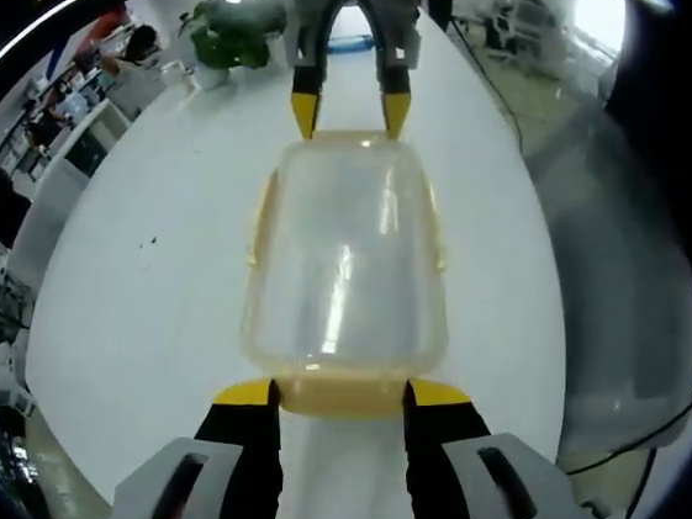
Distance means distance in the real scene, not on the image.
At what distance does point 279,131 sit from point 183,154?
23.0 centimetres

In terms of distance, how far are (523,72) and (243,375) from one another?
3.711 meters

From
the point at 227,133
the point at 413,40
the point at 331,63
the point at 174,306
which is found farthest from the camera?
the point at 331,63

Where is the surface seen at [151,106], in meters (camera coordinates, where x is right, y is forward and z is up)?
(-0.800, 0.713, 0.634)

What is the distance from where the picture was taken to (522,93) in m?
1.725

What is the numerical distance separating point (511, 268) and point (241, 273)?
1.058ft

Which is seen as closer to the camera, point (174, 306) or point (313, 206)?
point (313, 206)

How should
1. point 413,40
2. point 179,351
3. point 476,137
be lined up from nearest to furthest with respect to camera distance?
point 413,40 → point 179,351 → point 476,137

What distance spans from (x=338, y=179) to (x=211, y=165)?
32.1cm

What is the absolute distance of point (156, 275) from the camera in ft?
1.037

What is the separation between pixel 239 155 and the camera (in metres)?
0.407

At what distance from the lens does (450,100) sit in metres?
0.423

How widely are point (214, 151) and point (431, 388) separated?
51.7cm

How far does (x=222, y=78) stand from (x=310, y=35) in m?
0.695

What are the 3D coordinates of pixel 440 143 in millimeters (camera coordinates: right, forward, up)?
(150, 364, 182)

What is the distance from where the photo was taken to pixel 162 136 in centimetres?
52.6

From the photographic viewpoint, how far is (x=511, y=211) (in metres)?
0.296

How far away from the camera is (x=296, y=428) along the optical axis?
8.43 inches

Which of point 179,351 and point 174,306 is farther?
point 174,306

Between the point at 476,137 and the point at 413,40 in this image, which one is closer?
the point at 413,40

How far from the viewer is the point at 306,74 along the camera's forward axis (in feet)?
0.520

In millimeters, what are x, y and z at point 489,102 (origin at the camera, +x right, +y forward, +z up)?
(304, 417, 328)

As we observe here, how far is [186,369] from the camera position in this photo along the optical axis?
25.0 cm
